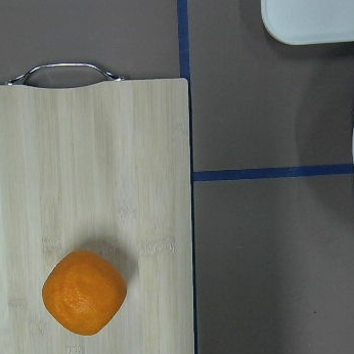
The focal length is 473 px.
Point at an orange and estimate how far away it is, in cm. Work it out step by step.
Location: (84, 294)
Edges: (58, 322), (110, 262)
Size in the image = sqrt((110 - 58)**2 + (322 - 262)**2) = 79 px
True size ~ 7.1 cm
Depth = focal length * true size / size in the image = 473 * 7.1 / 79 = 42.5 cm
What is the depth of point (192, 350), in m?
0.49
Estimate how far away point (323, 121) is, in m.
0.46
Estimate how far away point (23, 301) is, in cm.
47.8
